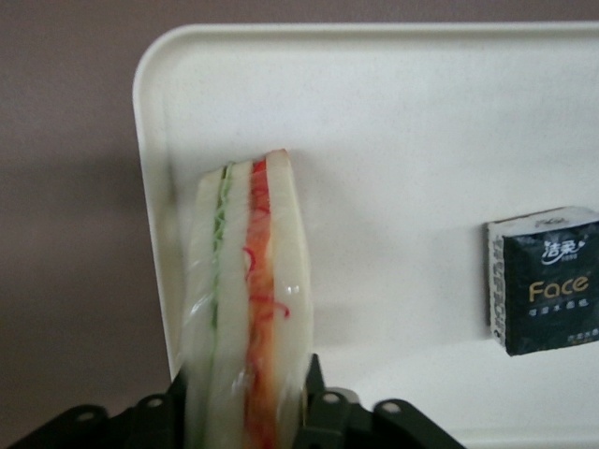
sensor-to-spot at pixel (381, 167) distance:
198 millimetres
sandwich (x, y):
(247, 309)
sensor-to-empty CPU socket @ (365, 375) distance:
can't see any empty CPU socket
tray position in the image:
(392, 122)
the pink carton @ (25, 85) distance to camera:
no pink carton in this image
